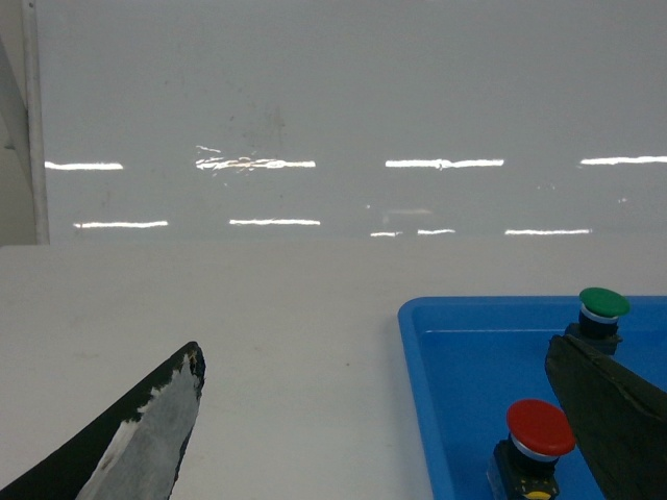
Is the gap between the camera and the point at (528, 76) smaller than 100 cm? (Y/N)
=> Y
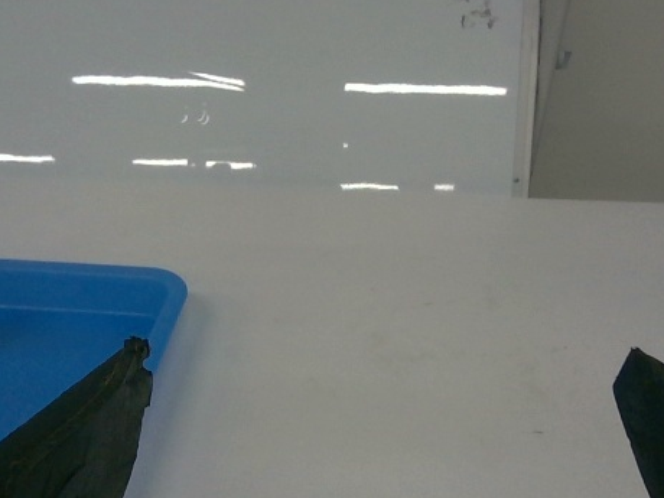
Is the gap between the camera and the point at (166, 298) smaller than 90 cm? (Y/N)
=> Y
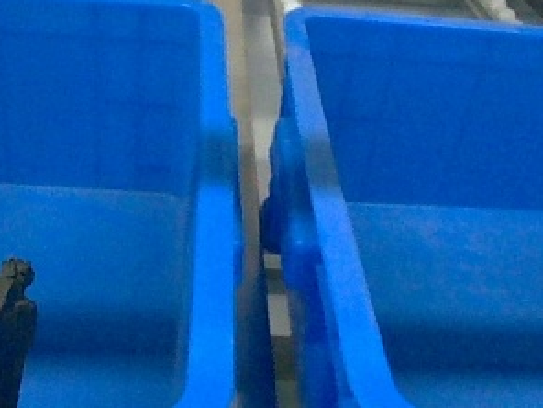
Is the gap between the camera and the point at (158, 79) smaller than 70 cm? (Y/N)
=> Y
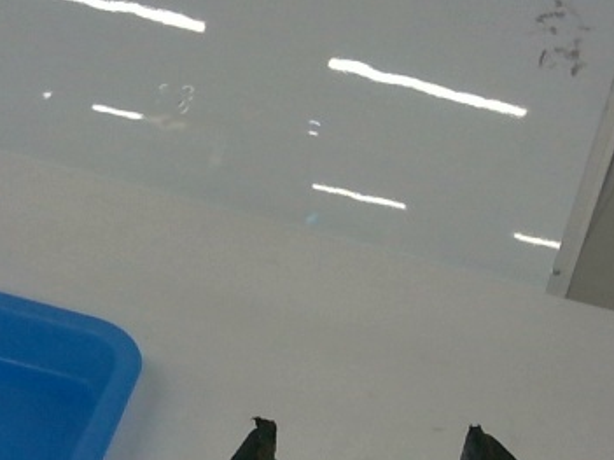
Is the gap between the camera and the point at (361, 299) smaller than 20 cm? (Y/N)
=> N
